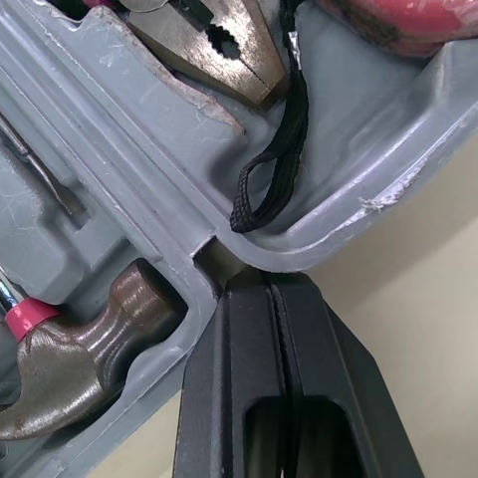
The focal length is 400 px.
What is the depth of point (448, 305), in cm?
9.3
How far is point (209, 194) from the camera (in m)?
0.089
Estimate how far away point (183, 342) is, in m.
0.087
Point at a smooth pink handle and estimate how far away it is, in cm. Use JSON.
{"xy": [29, 313], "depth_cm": 10.4}
